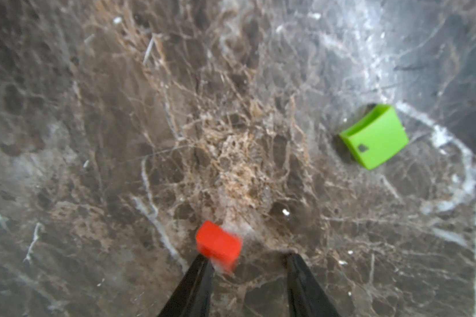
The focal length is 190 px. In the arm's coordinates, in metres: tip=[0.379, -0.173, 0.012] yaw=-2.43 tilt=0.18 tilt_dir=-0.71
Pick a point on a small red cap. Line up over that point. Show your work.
Small red cap: at (219, 245)
Where the gripper would land: (248, 261)
Gap right in the picture ≈ -0.012 m
Gap up in the picture ≈ 0.015 m
Picture right, in the arm's axes = (cos(yaw), sin(yaw)) = (cos(-2.43), sin(-2.43)) = (-0.757, -0.653)
Picture up, in the arm's axes = (-sin(yaw), cos(yaw)) = (0.653, -0.757)
Move = gap right × picture right + gap up × picture up = -0.012 × (-0.757, -0.653) + 0.015 × (0.653, -0.757) = (0.019, -0.004) m
Target = tip + move = (0.379, -0.173) + (0.019, -0.004) = (0.398, -0.177) m
Length of the move = √(0.019² + (-0.004)²) = 0.019 m
Lined up before the move (within 0.02 m)? 0.019 < 0.02, so yes
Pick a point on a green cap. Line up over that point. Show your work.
Green cap: at (376, 138)
Where the gripper would land: (248, 261)
Gap right in the picture ≈ 0.049 m
Gap up in the picture ≈ 0.060 m
Picture right, in the arm's axes = (cos(yaw), sin(yaw)) = (cos(-2.43), sin(-2.43)) = (-0.757, -0.653)
Picture up, in the arm's axes = (-sin(yaw), cos(yaw)) = (0.653, -0.757)
Move = gap right × picture right + gap up × picture up = 0.049 × (-0.757, -0.653) + 0.060 × (0.653, -0.757) = (0.002, -0.077) m
Target = tip + move = (0.379, -0.173) + (0.002, -0.077) = (0.381, -0.250) m
Length of the move = √(0.002² + (-0.077)²) = 0.077 m
Lined up before the move (within 0.02 m)? 0.077 ≥ 0.02, so no
